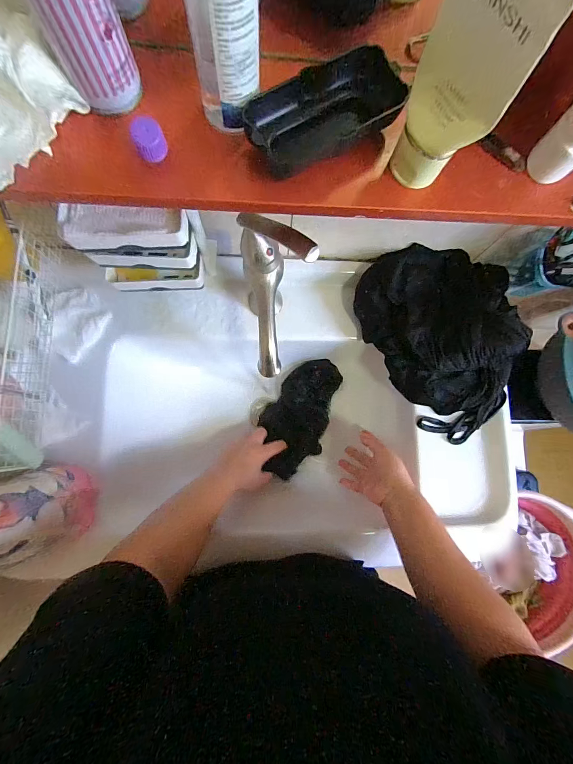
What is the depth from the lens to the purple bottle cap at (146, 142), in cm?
21.1
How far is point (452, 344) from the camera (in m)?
0.406
